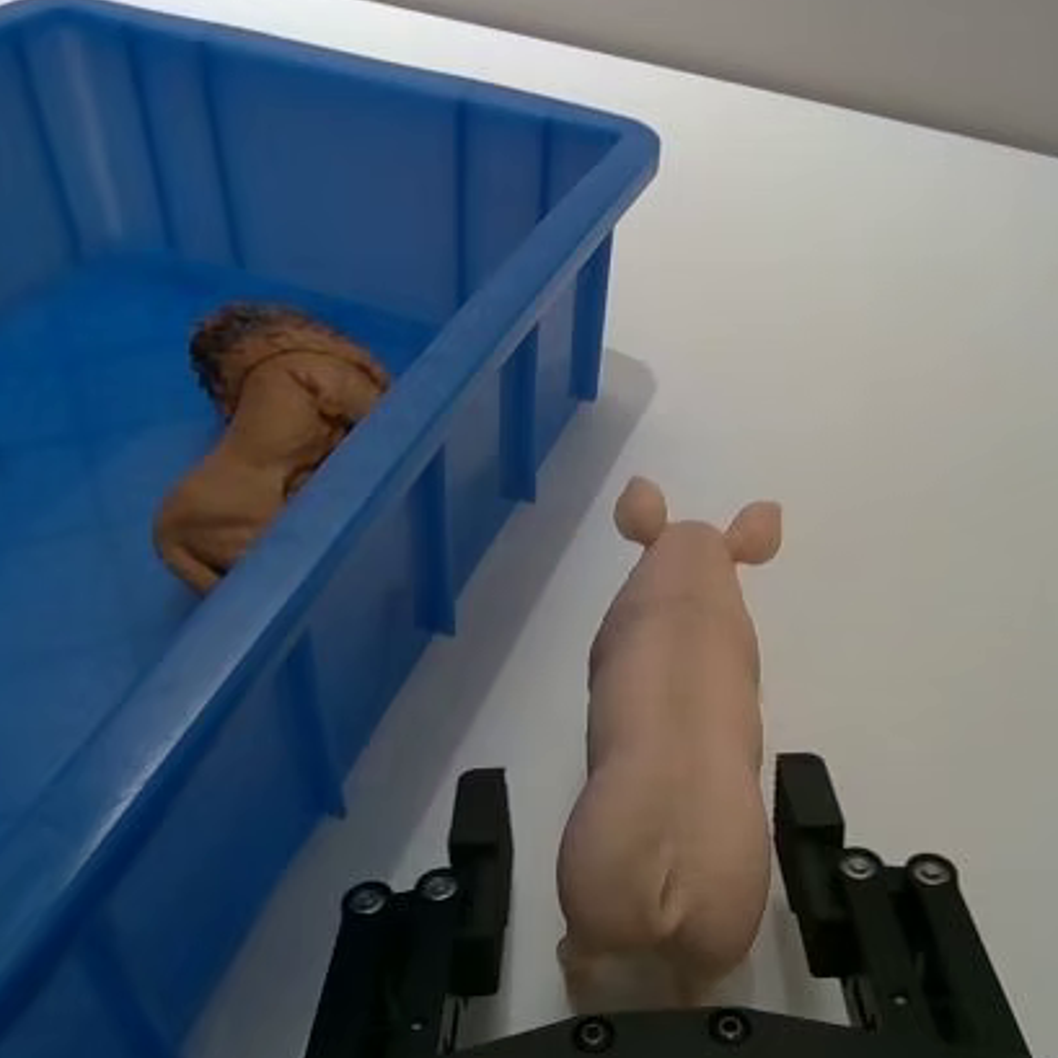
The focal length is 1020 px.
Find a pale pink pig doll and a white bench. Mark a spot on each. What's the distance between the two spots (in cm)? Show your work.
Pale pink pig doll: at (671, 697), depth ≈ 15.3 cm
White bench: at (1033, 435), depth ≈ 30.7 cm
Difference in the image plane ≈ 13.0 cm
Depth difference = 30.7 − 15.3 = 15.4 cm
Distance = √(difference in the image plane² + depth difference²) = √(13.0² + 15.4²) = 20.2 cm
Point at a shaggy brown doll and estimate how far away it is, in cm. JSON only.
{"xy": [259, 448], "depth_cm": 21.2}
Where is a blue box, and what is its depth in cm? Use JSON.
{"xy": [441, 107], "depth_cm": 25.8}
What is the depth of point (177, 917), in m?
0.140
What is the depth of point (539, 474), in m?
0.264
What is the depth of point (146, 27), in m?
0.269
